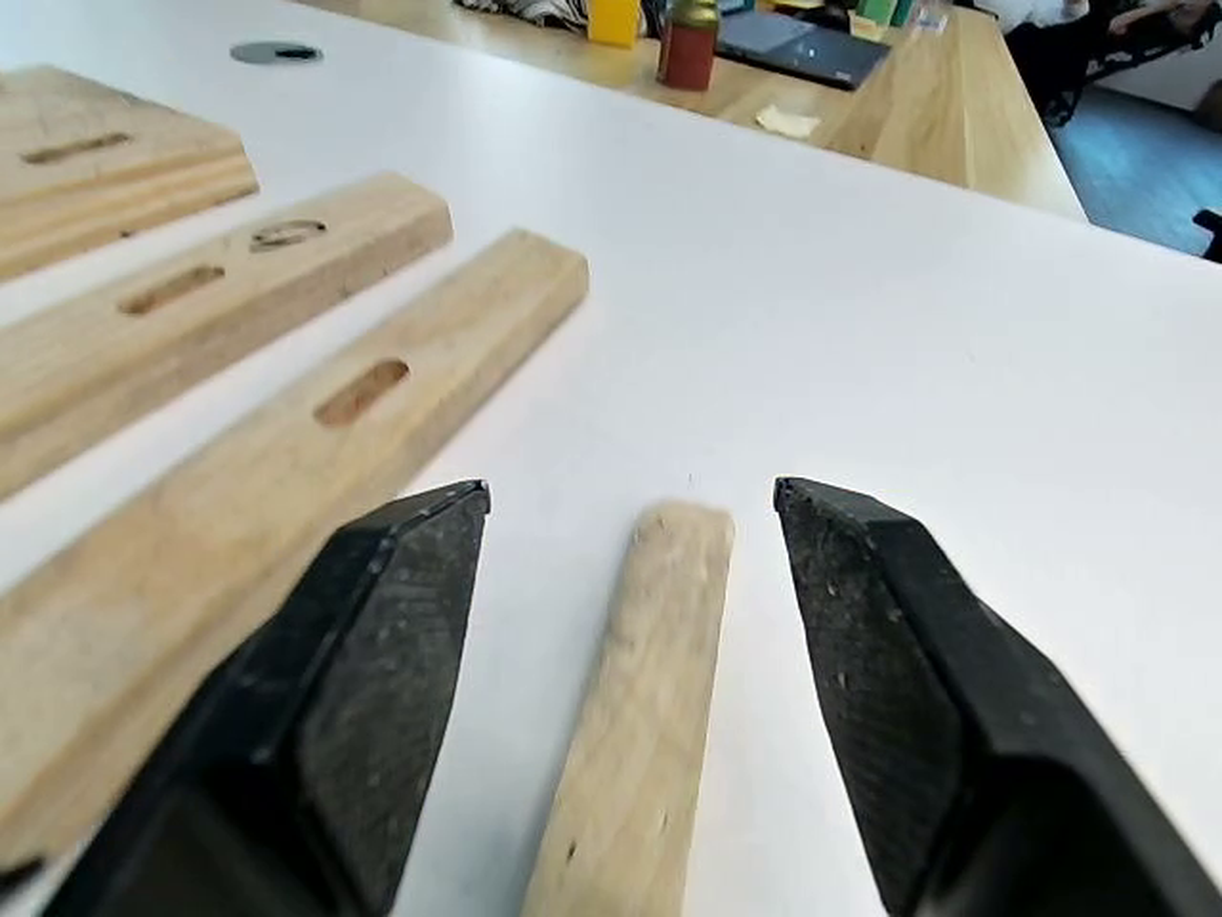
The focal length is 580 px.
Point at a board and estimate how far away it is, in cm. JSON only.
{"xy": [617, 839], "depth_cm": 10.3}
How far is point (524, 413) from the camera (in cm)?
19.3
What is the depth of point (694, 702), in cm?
12.1
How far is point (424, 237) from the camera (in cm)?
23.8
